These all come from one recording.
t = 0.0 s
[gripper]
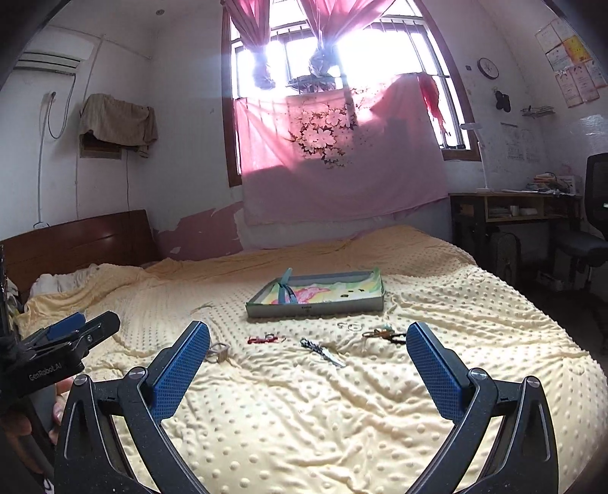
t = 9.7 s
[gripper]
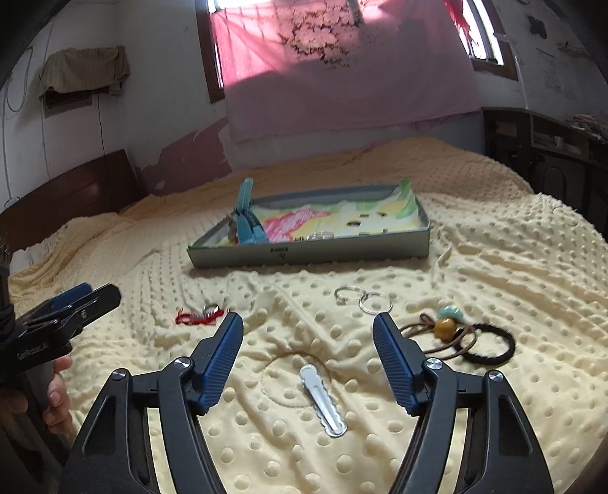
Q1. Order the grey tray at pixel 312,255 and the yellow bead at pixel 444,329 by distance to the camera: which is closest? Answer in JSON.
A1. {"result": "yellow bead"}

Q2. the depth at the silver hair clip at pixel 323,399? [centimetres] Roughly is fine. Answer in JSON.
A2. {"result_cm": 13}

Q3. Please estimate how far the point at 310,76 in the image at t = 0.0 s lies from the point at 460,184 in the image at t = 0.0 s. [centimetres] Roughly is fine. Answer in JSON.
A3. {"result_cm": 125}

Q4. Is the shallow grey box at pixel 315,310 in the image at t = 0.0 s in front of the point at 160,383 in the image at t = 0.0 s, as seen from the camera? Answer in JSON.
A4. {"result": false}

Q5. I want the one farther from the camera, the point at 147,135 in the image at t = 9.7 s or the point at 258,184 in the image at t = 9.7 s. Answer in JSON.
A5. {"result": "point at 147,135 in the image at t = 9.7 s"}

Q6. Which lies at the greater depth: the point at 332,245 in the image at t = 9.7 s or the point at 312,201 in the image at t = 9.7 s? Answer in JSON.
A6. {"result": "point at 312,201 in the image at t = 9.7 s"}

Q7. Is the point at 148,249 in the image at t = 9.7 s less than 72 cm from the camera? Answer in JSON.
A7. {"result": true}

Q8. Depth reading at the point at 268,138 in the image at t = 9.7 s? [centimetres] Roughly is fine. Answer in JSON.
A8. {"result_cm": 113}

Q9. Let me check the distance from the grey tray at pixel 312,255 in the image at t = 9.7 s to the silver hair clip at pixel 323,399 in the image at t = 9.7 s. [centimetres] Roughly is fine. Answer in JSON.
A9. {"result_cm": 17}

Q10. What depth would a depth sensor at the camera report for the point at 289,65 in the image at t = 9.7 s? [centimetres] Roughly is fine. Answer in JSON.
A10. {"result_cm": 88}

